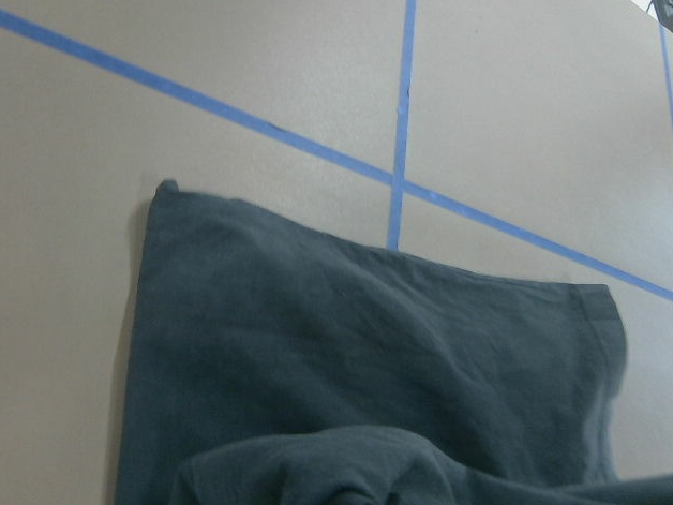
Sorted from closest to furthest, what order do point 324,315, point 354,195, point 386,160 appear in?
1. point 324,315
2. point 354,195
3. point 386,160

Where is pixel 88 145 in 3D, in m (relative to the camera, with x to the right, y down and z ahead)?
(-0.130, -0.056, 0.262)

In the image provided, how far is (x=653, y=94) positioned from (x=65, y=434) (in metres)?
0.689

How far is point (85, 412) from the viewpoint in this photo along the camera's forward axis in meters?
0.228

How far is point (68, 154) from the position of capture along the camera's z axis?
0.256m

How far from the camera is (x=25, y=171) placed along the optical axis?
244 millimetres

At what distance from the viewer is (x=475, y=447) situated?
0.314 m

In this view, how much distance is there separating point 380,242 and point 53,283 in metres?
0.195

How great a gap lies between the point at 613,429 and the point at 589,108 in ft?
1.051

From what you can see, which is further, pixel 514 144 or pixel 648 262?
pixel 648 262

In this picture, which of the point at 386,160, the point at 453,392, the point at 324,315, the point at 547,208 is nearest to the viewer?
the point at 324,315

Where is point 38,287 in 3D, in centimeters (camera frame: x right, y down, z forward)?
(-14.0, 1.7, 23.3)

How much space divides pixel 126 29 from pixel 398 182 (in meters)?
0.198

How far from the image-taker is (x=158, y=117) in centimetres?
28.5

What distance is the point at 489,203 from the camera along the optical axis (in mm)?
404

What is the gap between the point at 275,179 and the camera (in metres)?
0.312

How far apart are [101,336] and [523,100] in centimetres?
40.9

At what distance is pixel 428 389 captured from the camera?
0.995 ft

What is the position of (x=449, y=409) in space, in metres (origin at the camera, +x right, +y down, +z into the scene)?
(0.070, 0.097, 0.307)

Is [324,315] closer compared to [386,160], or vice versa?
[324,315]

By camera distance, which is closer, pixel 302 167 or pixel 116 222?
pixel 116 222

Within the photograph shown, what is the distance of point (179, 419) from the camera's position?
23.9cm

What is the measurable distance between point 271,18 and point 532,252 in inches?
10.68
